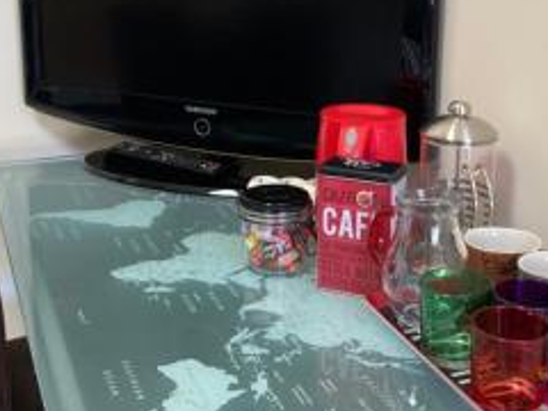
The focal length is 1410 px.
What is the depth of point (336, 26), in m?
1.751
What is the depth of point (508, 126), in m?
1.579
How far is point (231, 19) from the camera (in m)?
1.855
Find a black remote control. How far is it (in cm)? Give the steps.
Location: (167, 156)
Endpoints: (113, 147), (222, 167)
Span in pixels = √((222 - 113)² + (167 - 147)²) = 111 px
Actual span ≈ 15.3 cm
Depth = focal length × actual span / span in pixels = 1410 × 15.3 / 111 = 194.4 cm
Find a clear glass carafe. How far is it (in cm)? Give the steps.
Location: (418, 250)
Endpoints: (400, 323), (439, 192)
Span in pixels = √((439 - 400)² + (323 - 192)²) = 137 px
Actual span ≈ 13.4 cm
Depth = focal length × actual span / span in pixels = 1410 × 13.4 / 137 = 137.9 cm
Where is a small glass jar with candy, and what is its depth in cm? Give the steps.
Location: (277, 227)
Endpoints: (272, 183), (284, 275)
Span in pixels = √((284 - 272)² + (275 - 183)²) = 93 px
Actual span ≈ 9.9 cm
Depth = focal length × actual span / span in pixels = 1410 × 9.9 / 93 = 150.1 cm
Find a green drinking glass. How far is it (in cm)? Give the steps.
Location: (450, 313)
Endpoints: (444, 366), (457, 270)
Span in pixels = √((457 - 444)² + (366 - 270)²) = 97 px
Actual span ≈ 9.0 cm
Depth = focal length × actual span / span in pixels = 1410 × 9.0 / 97 = 130.8 cm
